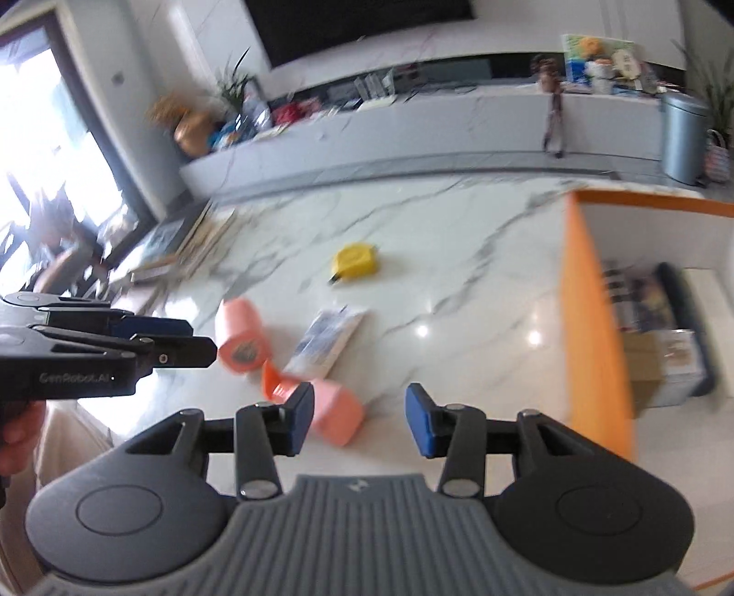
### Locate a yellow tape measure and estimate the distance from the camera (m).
(354, 261), 0.427 metres

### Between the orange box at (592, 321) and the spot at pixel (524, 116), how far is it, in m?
Somewhere around 1.601 metres.

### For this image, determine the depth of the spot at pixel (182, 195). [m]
Roughly 2.548 metres from the viewpoint.

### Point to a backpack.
I can't find the backpack in this picture.

